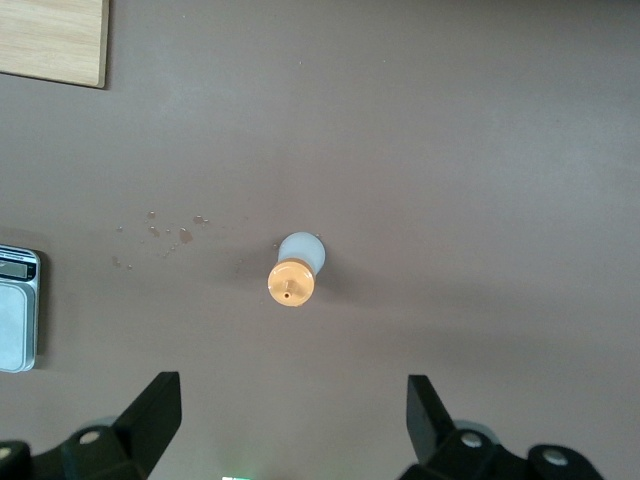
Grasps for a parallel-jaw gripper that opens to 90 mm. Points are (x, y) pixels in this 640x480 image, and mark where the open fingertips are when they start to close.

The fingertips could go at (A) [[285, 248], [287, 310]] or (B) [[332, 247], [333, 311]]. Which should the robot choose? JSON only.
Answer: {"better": "A", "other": "misses"}

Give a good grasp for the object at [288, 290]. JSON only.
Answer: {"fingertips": [[263, 268], [321, 291]]}

